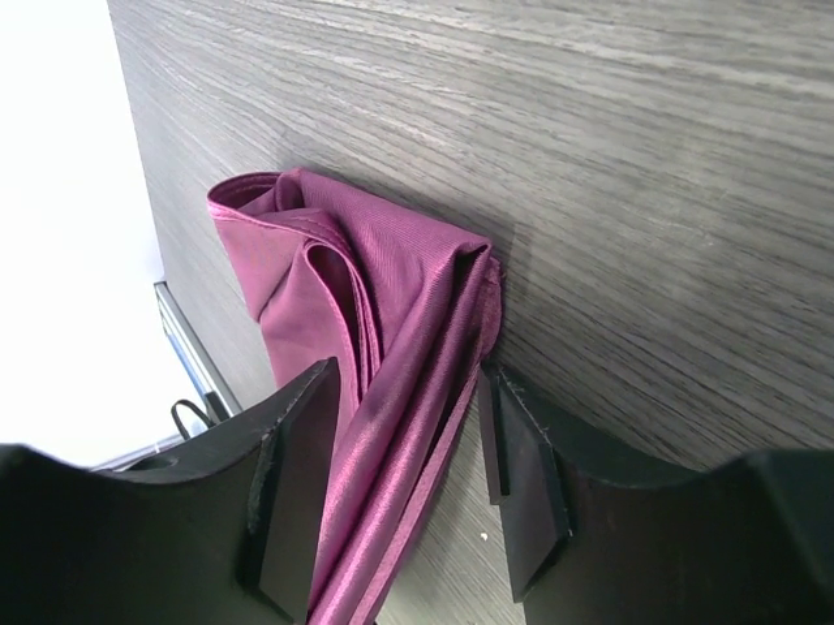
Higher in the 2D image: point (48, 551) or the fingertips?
The fingertips.
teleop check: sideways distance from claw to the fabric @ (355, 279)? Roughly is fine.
Left: 2 cm.
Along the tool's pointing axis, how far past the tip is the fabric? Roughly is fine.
4 cm.
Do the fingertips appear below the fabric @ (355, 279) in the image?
Yes.
